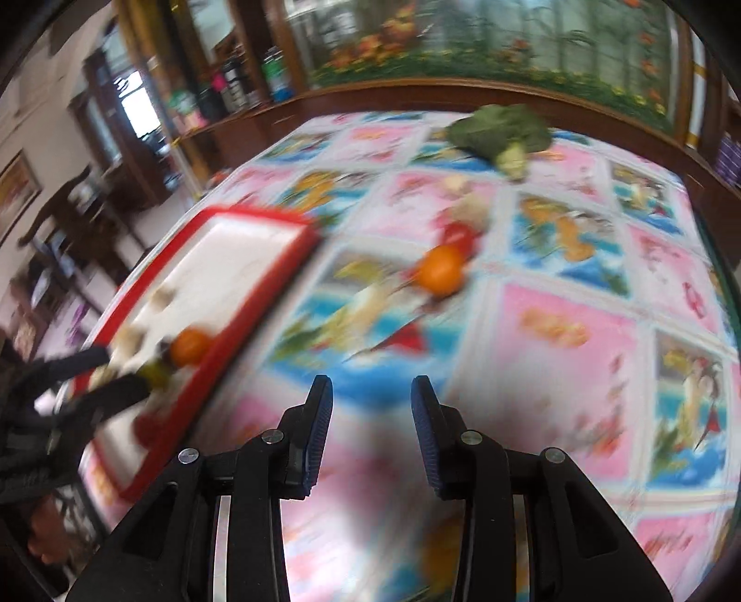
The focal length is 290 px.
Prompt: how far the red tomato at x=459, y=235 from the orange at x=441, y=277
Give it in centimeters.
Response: Approximately 4 centimeters

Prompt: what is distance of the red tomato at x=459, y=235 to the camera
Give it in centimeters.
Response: Approximately 20 centimeters

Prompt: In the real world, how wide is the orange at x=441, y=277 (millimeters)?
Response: Approximately 33 millimeters

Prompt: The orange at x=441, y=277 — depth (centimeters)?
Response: Approximately 18 centimeters

